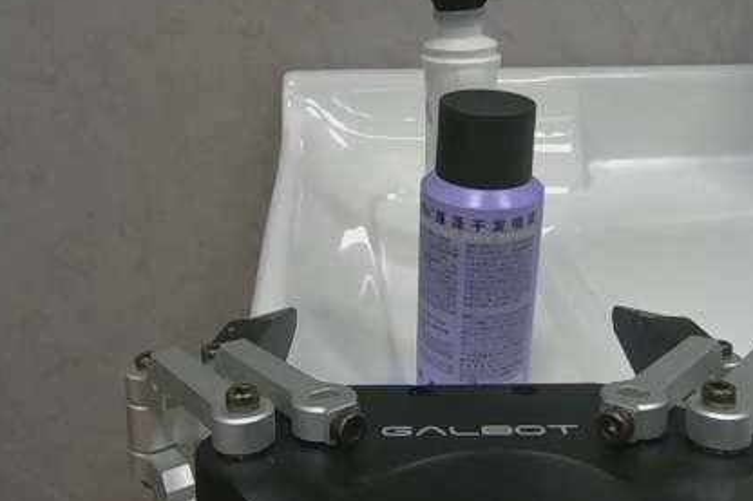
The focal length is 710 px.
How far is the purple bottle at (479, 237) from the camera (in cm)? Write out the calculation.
True span ≈ 4.2 cm
Edge pixels: (419, 235), (539, 239)
Span in pixels = √((539 − 419)² + (239 − 235)²) = 120 px
Depth = focal length × true span / span in pixels = 710 × 4.2 / 120 = 24.9 cm
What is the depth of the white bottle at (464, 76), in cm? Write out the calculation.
True span ≈ 3.6 cm
Edge pixels: (424, 78), (497, 76)
Span in pixels = √((497 − 424)² + (78 − 76)²) = 73 px
Depth = focal length × true span / span in pixels = 710 × 3.6 / 73 = 35.0 cm
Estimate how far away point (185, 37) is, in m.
0.505
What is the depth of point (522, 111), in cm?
24.1
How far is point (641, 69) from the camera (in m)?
0.546
